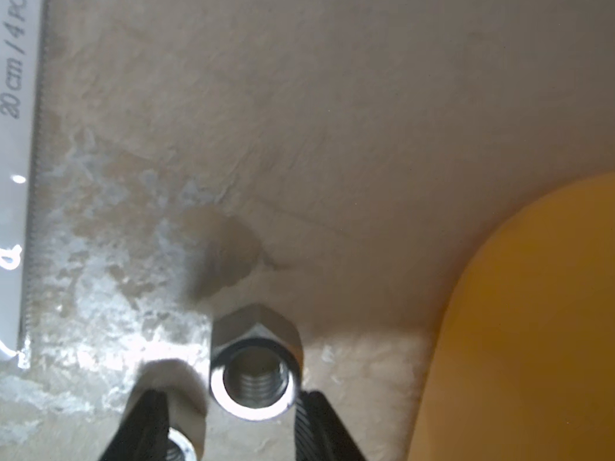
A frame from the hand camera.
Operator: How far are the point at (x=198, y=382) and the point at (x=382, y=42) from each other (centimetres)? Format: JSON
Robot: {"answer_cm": 9.9}
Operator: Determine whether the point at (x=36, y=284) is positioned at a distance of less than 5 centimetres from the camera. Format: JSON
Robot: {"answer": false}
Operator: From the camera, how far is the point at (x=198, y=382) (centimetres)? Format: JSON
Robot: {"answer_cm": 11.5}
